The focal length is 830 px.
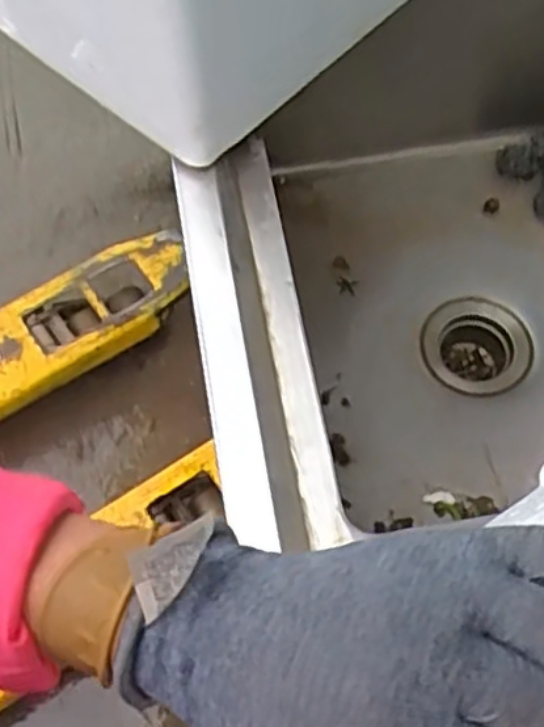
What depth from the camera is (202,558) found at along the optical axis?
0.254m

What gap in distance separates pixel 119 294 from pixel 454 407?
0.682 metres

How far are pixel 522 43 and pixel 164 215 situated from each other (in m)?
0.767

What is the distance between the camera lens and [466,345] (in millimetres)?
894

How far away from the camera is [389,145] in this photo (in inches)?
36.67

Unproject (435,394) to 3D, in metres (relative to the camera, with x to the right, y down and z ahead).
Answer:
(0.164, 0.031, 0.824)

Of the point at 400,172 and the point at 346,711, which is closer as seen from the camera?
the point at 346,711

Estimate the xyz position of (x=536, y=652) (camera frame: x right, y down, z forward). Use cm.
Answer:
(6.7, 7.3, 20.3)

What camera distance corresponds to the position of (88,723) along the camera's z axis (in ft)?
3.705

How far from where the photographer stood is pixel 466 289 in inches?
34.85

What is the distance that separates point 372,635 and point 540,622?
4.4 cm

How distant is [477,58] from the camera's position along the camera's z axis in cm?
84.9

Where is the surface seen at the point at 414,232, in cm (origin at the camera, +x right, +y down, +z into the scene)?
(15.7, -14.2, 91.7)

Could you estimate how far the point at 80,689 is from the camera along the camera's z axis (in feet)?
3.785

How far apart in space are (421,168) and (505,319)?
0.686 feet

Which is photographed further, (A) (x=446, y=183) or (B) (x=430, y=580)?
(A) (x=446, y=183)

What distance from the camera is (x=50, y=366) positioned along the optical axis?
1.224 m

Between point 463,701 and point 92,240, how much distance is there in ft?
4.467

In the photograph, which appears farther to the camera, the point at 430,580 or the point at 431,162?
the point at 431,162

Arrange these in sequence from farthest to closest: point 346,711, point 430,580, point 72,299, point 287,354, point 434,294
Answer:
1. point 72,299
2. point 434,294
3. point 287,354
4. point 430,580
5. point 346,711

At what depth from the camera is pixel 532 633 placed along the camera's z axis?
0.666 feet

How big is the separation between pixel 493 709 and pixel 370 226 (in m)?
0.769

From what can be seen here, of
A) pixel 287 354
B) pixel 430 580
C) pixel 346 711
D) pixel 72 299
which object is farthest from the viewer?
pixel 72 299
